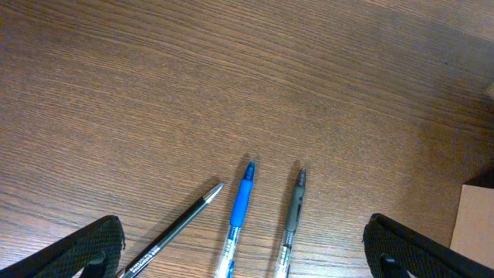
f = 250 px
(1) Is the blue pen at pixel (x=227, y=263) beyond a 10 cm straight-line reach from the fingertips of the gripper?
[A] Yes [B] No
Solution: [A] Yes
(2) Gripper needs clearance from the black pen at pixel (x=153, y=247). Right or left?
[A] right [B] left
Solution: [A] right
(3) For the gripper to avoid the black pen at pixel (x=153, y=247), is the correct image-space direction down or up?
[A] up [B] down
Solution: [A] up
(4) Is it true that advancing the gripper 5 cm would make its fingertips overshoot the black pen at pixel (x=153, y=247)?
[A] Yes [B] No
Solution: [B] No
